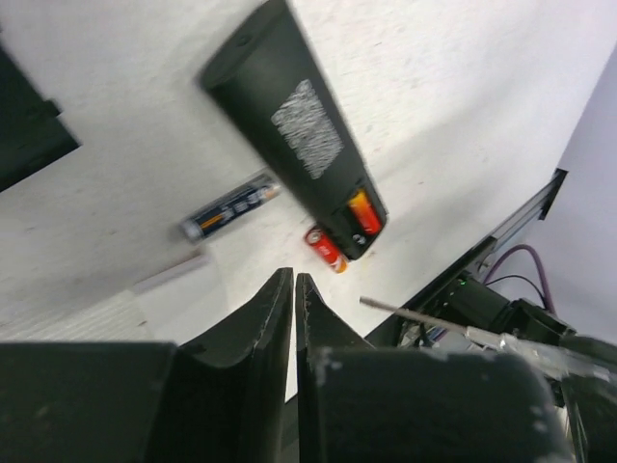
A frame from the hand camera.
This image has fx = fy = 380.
What's the straight distance from the dark battery near (260, 188) over to the red battery near (315, 238)? Reply in plain English.
Estimated: 5.5 centimeters.
Need the farther of the dark battery near (260, 188) and the red battery near (315, 238) from the camera. Reply in plain English.
The red battery, by depth.
What would a ruler say the dark battery near (260, 188) is, lengthwise? Reply in plain English.
Around 4.4 centimeters, longest side.
